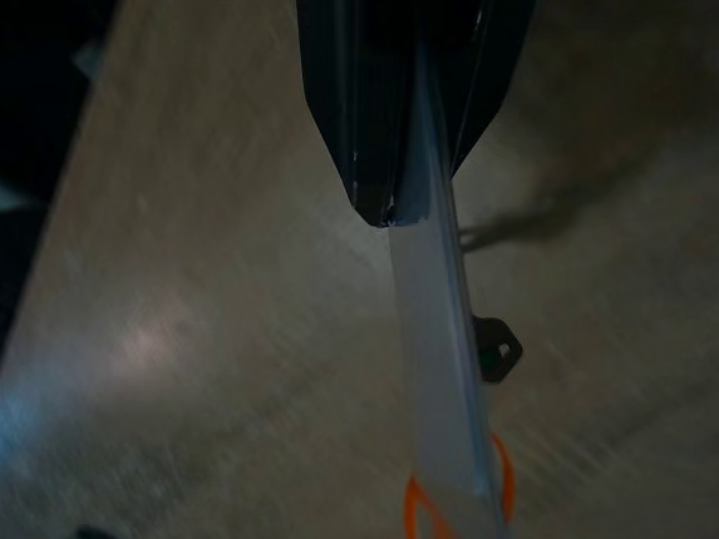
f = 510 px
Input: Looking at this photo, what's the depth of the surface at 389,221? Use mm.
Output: Around 96 mm.
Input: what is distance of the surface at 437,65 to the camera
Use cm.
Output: Its depth is about 6.6 cm.
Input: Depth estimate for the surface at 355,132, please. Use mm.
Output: The camera is 73 mm from the surface at 355,132.
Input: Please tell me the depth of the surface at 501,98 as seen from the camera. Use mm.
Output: Approximately 72 mm.
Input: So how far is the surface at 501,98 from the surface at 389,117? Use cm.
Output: Just about 1.6 cm.
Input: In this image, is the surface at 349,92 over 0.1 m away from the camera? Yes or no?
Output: No.
